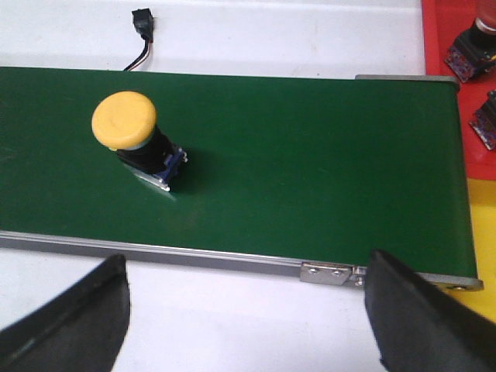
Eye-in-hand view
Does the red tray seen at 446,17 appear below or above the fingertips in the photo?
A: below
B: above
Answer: B
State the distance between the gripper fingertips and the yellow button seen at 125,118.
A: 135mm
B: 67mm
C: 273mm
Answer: A
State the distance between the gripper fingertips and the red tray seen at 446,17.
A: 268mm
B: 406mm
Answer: B
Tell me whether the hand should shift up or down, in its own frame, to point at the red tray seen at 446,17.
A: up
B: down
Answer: A
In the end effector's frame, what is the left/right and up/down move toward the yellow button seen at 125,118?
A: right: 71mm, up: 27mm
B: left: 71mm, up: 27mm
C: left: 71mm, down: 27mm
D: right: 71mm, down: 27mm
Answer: B
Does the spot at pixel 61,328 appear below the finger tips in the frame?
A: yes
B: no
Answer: A
